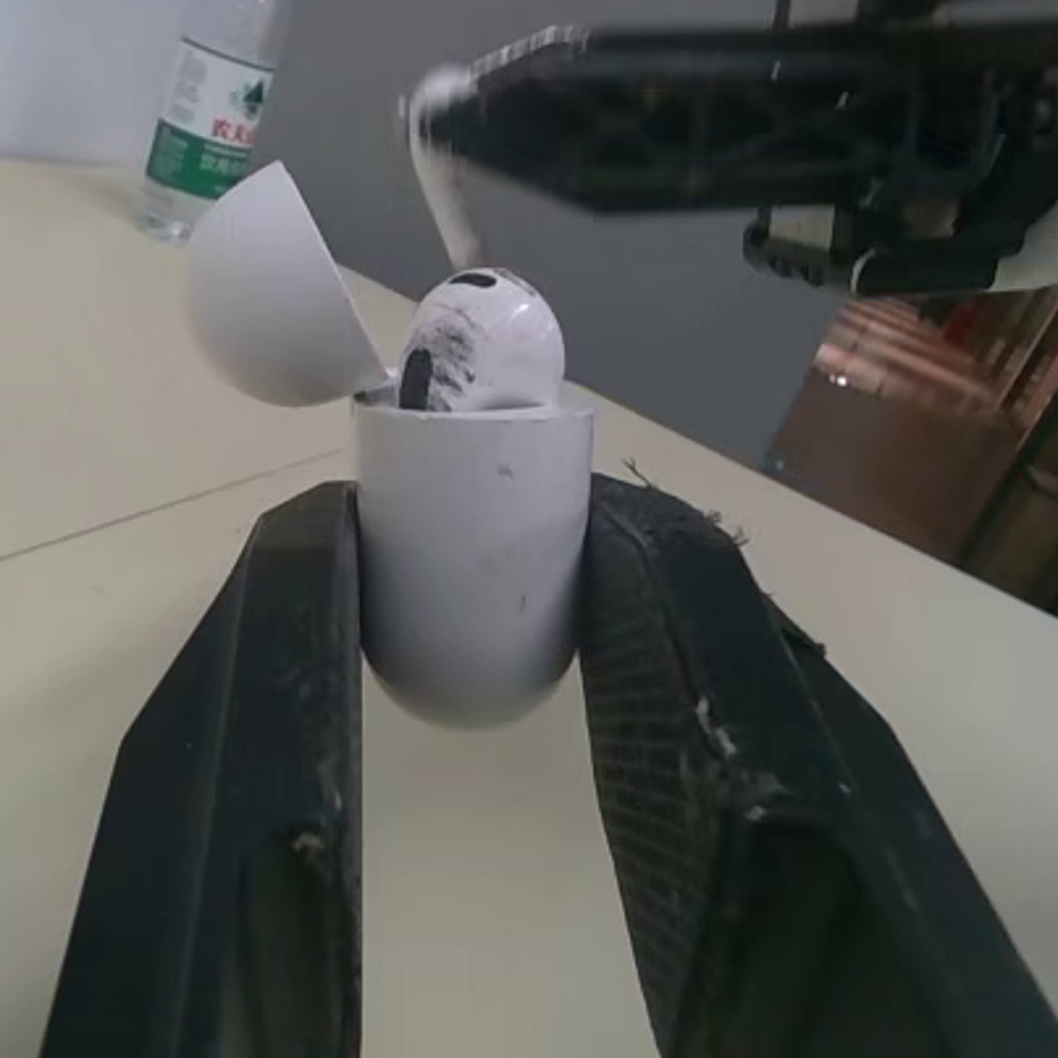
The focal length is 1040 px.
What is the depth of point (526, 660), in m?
0.09
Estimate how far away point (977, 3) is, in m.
0.15
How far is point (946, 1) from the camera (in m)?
0.16
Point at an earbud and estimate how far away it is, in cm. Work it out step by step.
Pixel: (484, 337)
Endpoints: (408, 339), (563, 339)
Span in pixels = 563 - 408 = 155 px
Actual span ≈ 1.3 cm
Distance from the camera = focal length · actual span / span in pixels = 1040 · 1.3 / 155 = 8.7 cm
